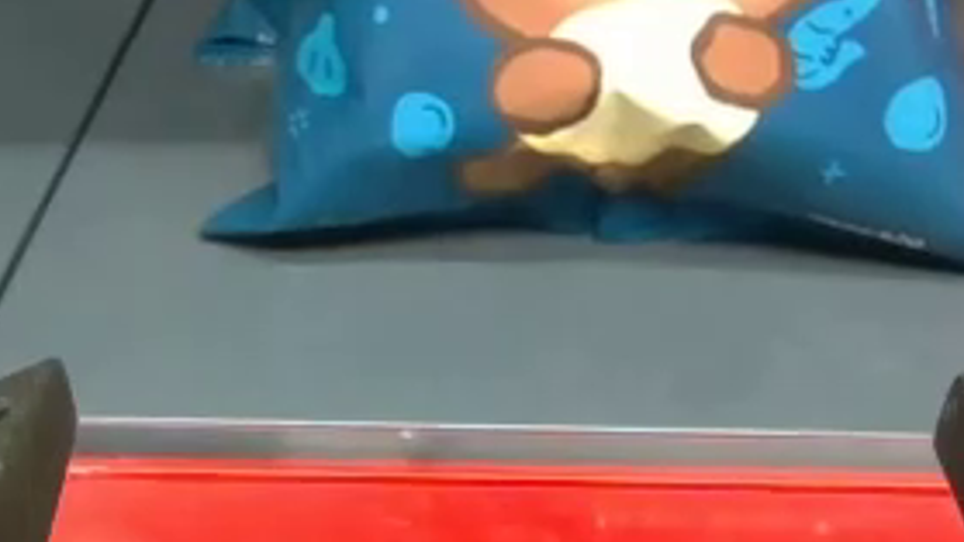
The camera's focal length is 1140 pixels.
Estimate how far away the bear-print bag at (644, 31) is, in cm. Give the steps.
Physical size ≈ 15.2 cm
Endpoints: (283, 17), (960, 45)
Size in pixels = sqrt((960 - 283)^2 + (45 - 17)^2) = 678 px
Depth = focal length * physical size / size in pixels = 1140 * 15.2 / 678 = 25.6 cm
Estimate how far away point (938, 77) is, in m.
0.24
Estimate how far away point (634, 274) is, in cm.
27.3
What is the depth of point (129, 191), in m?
0.31
